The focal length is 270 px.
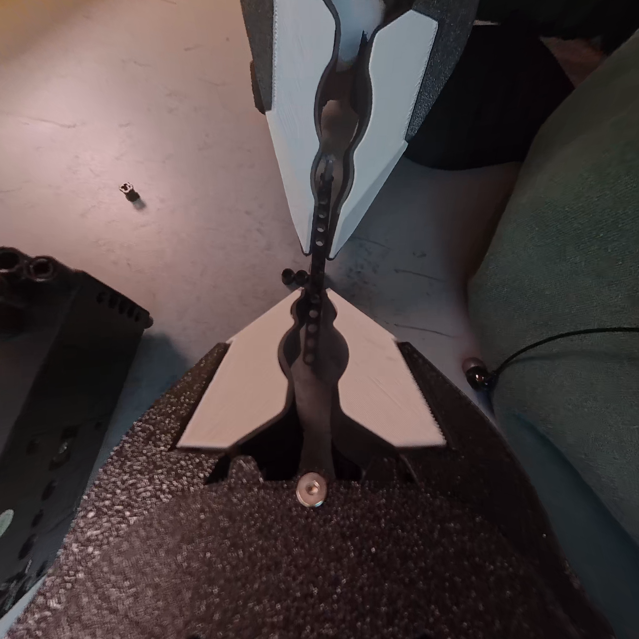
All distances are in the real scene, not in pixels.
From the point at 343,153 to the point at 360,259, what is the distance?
86mm

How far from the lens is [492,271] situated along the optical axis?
6.00 inches

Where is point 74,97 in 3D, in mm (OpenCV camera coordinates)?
(-161, -146, 176)

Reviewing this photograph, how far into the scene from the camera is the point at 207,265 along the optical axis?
0.160 meters

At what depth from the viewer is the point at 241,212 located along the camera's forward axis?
0.172m

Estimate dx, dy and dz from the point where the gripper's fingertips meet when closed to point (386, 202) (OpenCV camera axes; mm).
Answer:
(47, -69, 38)

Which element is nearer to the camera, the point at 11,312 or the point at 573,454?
the point at 11,312

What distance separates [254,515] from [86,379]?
3.31 inches

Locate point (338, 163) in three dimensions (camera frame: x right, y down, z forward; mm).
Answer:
(14, -114, 197)

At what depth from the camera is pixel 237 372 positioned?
8.4cm

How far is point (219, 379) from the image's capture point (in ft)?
0.267

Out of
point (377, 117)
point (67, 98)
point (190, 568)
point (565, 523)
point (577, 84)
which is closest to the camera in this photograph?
point (190, 568)

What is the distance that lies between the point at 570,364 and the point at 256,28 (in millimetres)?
191

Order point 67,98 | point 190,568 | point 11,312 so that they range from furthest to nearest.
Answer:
1. point 67,98
2. point 11,312
3. point 190,568

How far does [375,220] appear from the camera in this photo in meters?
0.185

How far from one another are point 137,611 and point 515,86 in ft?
1.104

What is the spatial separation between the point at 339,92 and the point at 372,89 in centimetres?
7.5

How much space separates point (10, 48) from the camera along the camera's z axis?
7.04 inches

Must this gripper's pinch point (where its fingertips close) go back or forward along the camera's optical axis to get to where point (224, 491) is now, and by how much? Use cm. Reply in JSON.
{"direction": "back", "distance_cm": 10.1}

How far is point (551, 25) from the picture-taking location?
21.4cm

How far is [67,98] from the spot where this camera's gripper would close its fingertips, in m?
0.211

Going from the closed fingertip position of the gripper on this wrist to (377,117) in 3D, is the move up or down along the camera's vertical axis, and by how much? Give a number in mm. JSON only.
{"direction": "up", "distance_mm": 74}

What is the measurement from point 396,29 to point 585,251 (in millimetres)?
119

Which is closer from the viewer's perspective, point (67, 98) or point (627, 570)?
point (627, 570)

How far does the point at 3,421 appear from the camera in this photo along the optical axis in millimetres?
68

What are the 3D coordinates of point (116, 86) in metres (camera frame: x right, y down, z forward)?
(-0.139, -0.160, 0.183)

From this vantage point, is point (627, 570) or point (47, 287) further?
point (627, 570)
